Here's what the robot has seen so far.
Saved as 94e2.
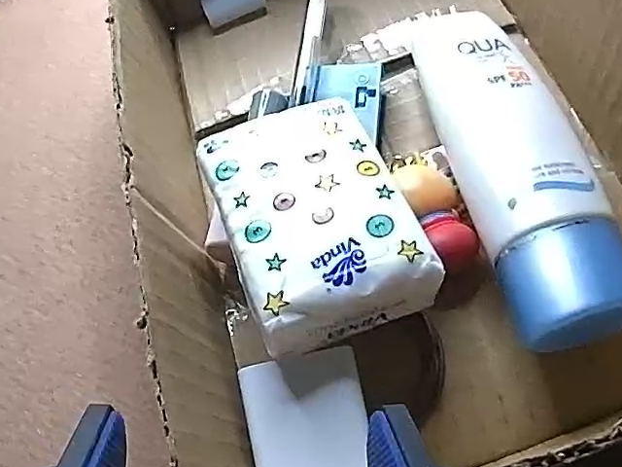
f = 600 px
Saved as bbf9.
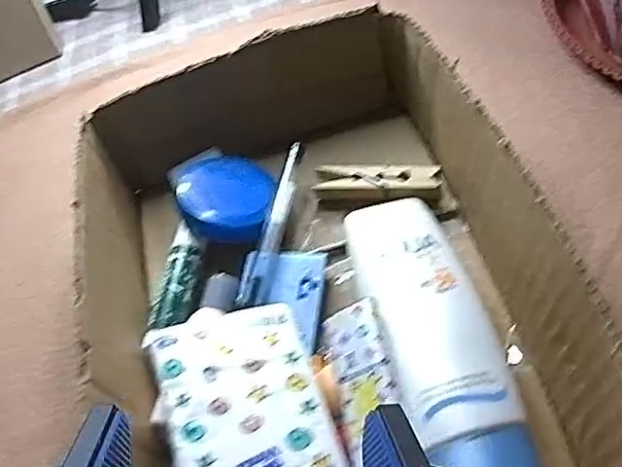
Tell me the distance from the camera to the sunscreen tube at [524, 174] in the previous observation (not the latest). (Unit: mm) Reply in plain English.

It's roughly 171 millimetres from the lens.

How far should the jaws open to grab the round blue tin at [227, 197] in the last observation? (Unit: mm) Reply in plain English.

Probably around 45 millimetres.

